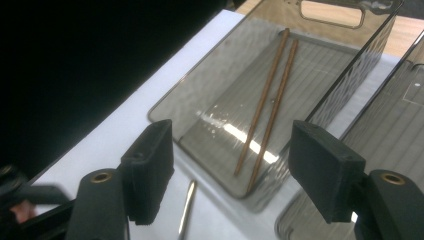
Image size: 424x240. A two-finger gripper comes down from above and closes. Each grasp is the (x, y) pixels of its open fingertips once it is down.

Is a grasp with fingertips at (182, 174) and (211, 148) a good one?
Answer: Yes

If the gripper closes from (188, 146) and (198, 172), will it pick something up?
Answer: No

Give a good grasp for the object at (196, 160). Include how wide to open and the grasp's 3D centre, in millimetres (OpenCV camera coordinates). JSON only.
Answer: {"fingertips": [[187, 169], [204, 151]], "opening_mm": 27, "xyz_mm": [-17, 46, 243]}

